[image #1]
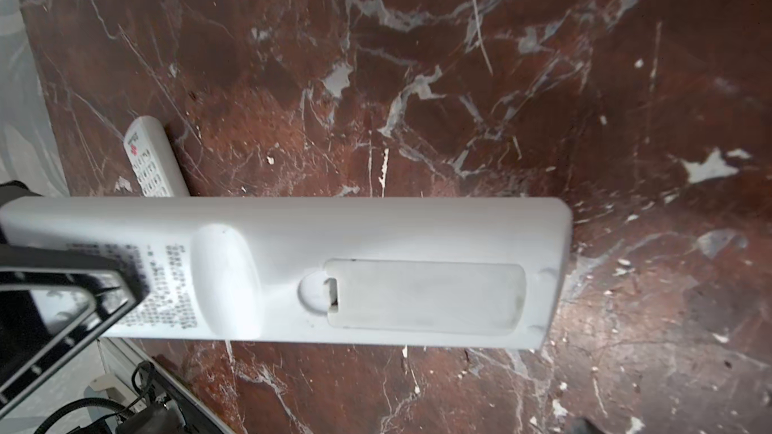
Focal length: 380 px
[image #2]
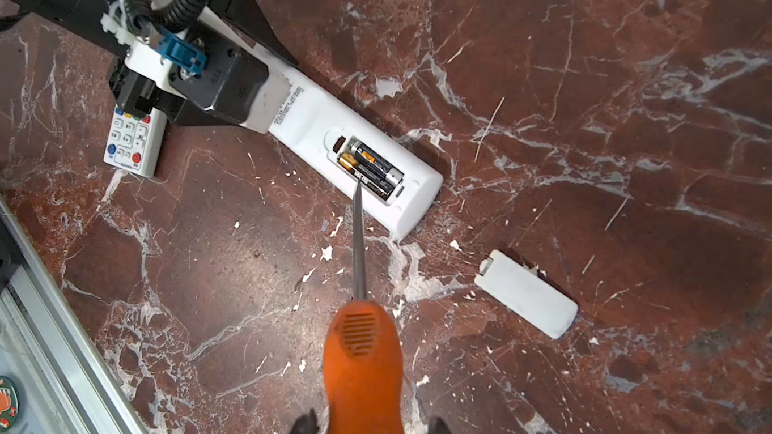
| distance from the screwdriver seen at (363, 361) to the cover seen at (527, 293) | 6.9 inches |
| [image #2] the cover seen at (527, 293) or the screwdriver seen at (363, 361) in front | the screwdriver |
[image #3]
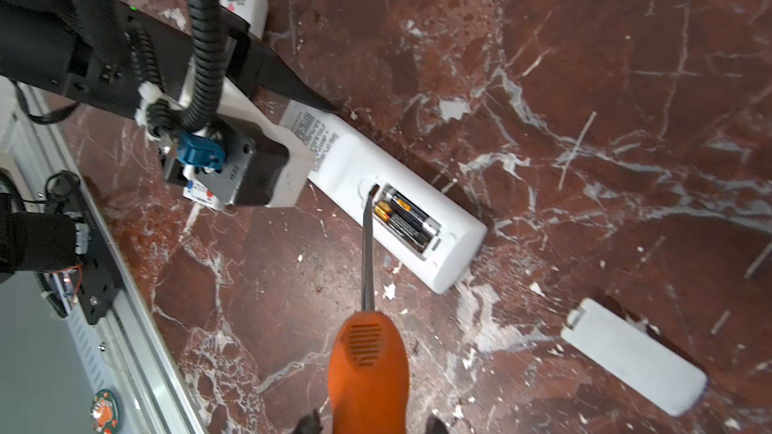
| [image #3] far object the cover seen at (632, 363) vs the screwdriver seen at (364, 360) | the cover |
